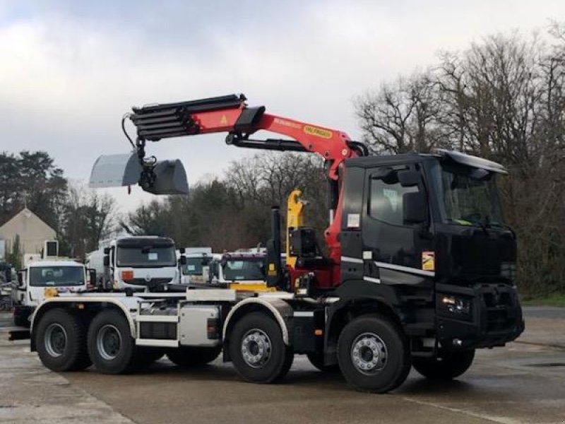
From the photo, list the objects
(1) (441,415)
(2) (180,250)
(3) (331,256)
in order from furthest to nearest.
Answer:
(2) (180,250)
(3) (331,256)
(1) (441,415)

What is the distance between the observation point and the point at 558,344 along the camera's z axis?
18703 millimetres

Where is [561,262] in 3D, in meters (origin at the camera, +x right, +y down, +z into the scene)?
(12.84, 2.32, 37.78)

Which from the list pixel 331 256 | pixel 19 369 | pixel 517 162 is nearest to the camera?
pixel 331 256

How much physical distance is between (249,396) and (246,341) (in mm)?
1241

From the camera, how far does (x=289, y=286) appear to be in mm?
12602

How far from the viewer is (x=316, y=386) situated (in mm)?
12062

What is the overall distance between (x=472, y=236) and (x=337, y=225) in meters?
2.03

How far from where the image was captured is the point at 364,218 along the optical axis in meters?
11.3

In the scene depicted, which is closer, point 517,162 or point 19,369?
point 19,369

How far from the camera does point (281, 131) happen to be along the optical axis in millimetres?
13523

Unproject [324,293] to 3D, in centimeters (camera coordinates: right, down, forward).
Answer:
(61, 119, 1197)

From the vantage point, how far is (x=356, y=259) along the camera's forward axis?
11328 millimetres

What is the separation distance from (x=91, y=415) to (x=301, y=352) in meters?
3.21

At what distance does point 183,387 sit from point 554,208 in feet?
94.4

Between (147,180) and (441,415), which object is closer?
(441,415)

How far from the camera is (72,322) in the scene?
46.5 feet

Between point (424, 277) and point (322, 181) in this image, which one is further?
point (322, 181)

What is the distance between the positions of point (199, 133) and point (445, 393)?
6.12m

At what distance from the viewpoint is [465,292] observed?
34.6 ft

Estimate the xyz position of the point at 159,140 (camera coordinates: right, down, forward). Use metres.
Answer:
(-2.21, -1.28, 14.73)

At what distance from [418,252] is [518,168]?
30.8m

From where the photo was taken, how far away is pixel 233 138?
14.0m
